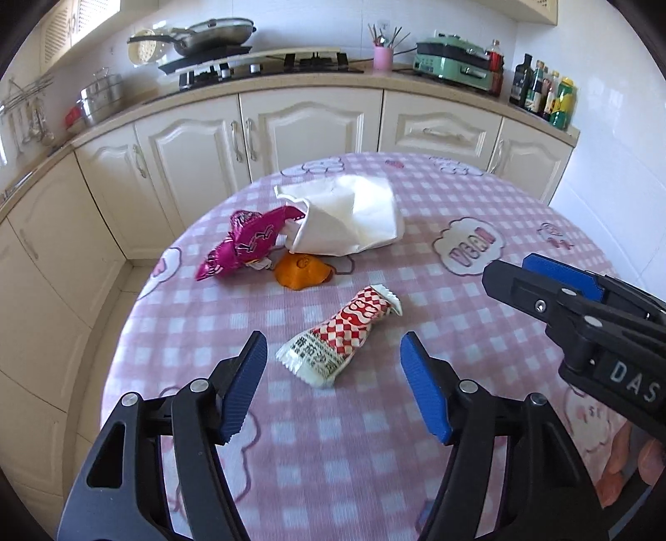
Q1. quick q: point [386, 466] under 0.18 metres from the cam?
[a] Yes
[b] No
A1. a

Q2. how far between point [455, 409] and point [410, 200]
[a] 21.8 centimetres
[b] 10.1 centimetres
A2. a

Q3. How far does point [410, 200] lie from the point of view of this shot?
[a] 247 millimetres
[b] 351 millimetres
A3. a

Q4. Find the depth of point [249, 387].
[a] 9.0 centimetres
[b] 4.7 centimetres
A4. a

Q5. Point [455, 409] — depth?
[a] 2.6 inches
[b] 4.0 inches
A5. a

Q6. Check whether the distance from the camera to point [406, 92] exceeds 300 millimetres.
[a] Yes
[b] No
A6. a

